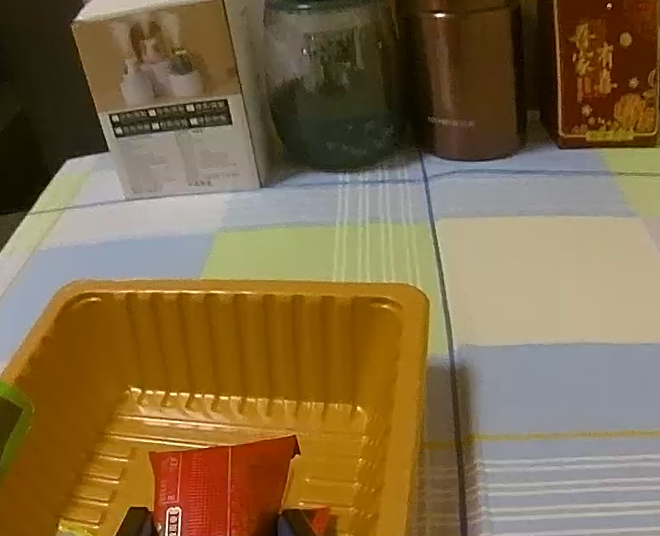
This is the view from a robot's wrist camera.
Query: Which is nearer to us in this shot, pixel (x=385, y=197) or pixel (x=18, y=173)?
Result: pixel (x=385, y=197)
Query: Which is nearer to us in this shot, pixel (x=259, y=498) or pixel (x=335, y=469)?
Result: pixel (x=259, y=498)
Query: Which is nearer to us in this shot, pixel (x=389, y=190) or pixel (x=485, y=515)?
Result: pixel (x=485, y=515)
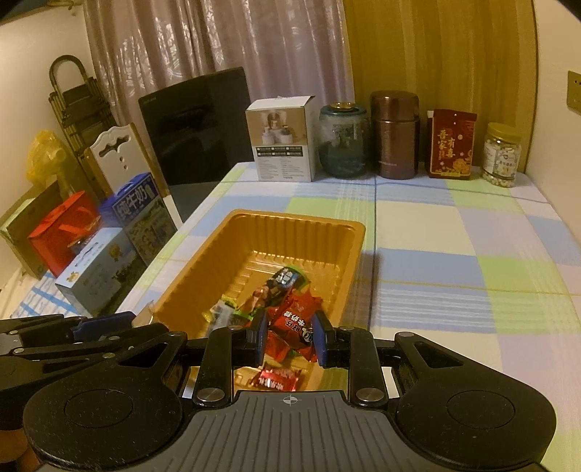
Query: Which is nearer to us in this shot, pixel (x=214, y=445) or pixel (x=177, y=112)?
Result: pixel (x=214, y=445)
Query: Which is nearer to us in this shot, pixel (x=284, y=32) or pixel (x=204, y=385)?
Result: pixel (x=204, y=385)
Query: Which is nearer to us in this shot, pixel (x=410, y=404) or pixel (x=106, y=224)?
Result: pixel (x=410, y=404)
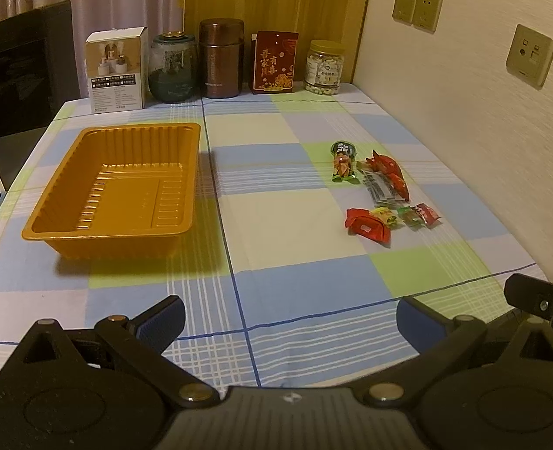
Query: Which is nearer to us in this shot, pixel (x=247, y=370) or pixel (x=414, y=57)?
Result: pixel (x=247, y=370)
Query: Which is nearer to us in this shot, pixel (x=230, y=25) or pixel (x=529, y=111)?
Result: pixel (x=529, y=111)
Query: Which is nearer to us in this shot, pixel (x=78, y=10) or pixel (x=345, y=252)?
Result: pixel (x=345, y=252)
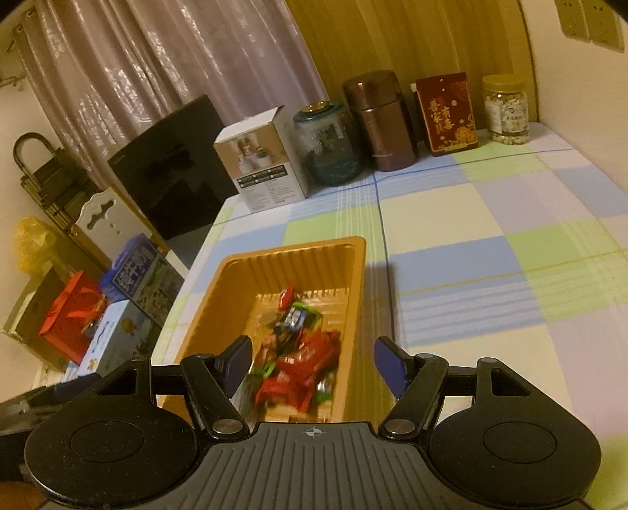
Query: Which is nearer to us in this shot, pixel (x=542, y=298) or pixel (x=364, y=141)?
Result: pixel (x=542, y=298)
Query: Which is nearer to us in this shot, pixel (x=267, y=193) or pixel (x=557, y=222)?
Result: pixel (x=557, y=222)
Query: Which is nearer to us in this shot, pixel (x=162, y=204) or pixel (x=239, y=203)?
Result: pixel (x=239, y=203)
